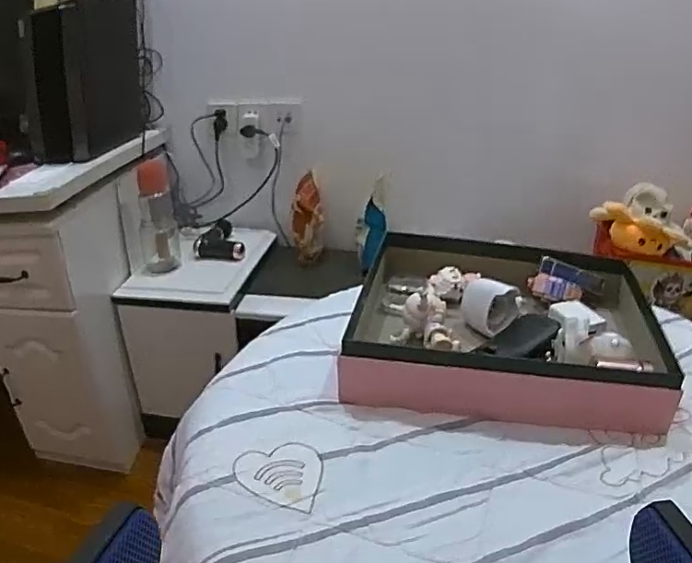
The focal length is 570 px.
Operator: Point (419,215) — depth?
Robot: 1.48 m
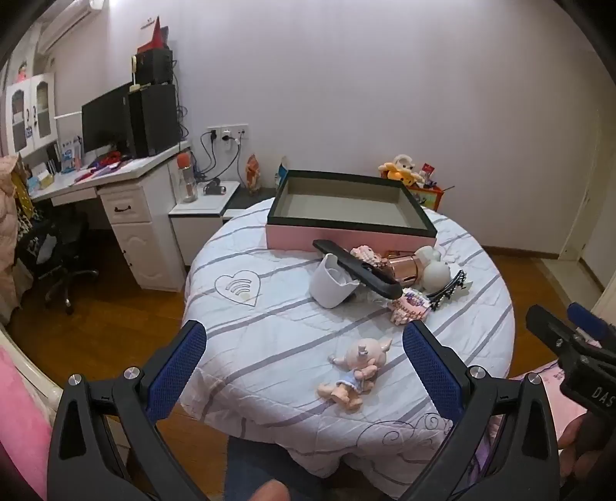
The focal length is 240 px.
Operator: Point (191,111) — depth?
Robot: 1.11 m
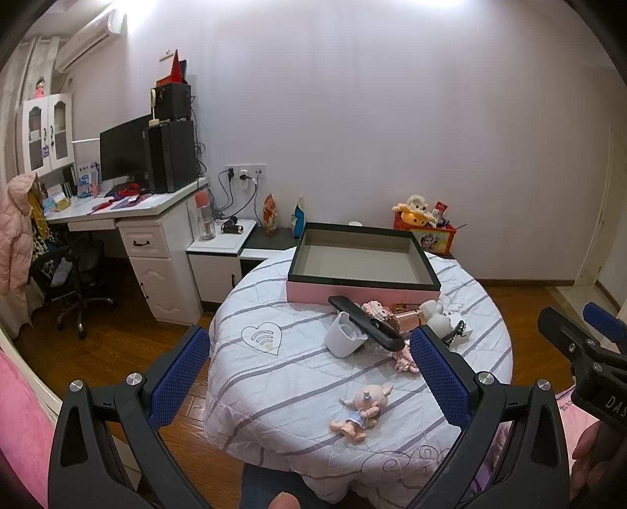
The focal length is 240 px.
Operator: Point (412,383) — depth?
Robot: 0.29 m
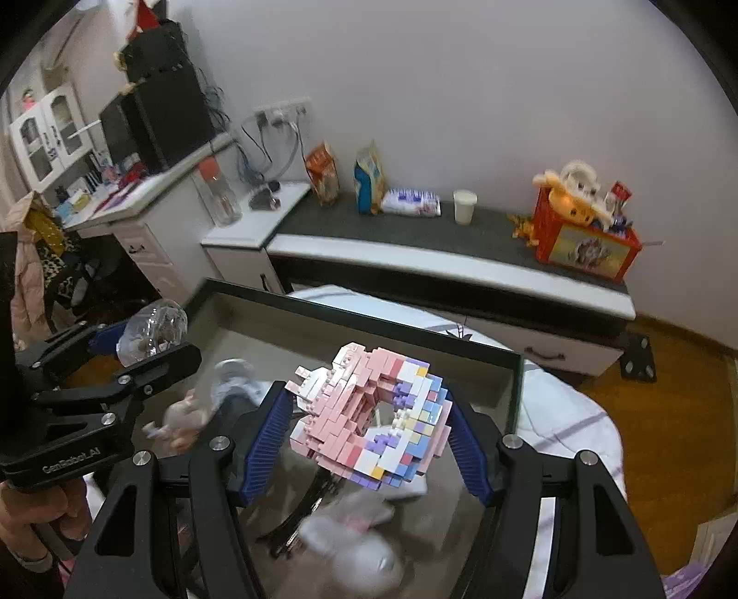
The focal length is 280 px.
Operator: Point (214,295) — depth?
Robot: 0.25 m
